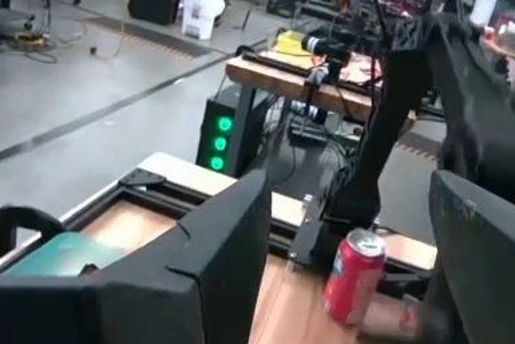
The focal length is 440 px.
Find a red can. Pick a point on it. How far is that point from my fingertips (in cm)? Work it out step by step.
Where the fingertips would meet: pixel (355, 193), depth: about 11.0 cm
Red can: pixel (359, 261), depth: about 57.1 cm
Forward = object depth - fingertip depth = 57.1 - 11.0 = 46.1 cm
Right of the fingertips: about 4.7 cm
Down from the fingertips: about 17.1 cm
Distance = sqrt(forward^2 + right^2 + down^2) = sqrt(46.1^2 + 4.7^2 + 17.1^2) = 49.4 cm
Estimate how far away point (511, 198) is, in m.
0.282
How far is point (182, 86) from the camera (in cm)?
382.1
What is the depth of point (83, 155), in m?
2.433
